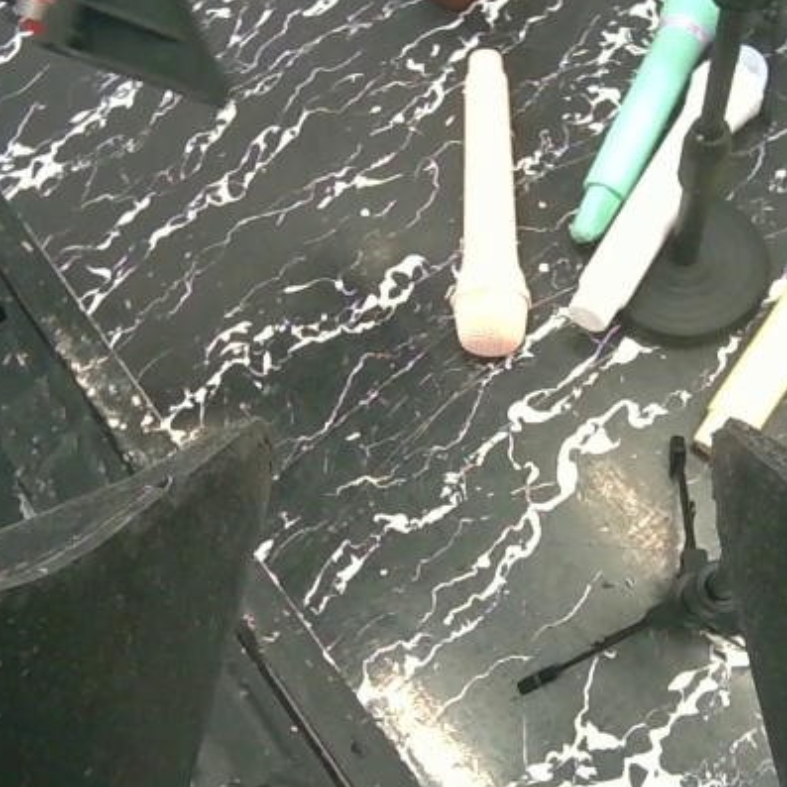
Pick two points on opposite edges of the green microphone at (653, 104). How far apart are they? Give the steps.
Physical size ≈ 3.5 cm
Edge pixels: (626, 92), (673, 113)
Apparent size = √((673 - 626)² + (113 - 92)²) = 51 px
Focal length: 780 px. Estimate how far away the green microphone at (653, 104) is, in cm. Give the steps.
Distance from the camera = focal length · physical size / apparent size = 780 · 3.5 / 51 = 53.5 cm
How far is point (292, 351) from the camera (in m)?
0.52
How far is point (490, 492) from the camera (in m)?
0.47
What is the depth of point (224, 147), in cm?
59.4
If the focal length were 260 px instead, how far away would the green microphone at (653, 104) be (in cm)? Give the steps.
Distance from the camera = focal length · physical size / apparent size = 260 · 3.5 / 51 = 17.8 cm
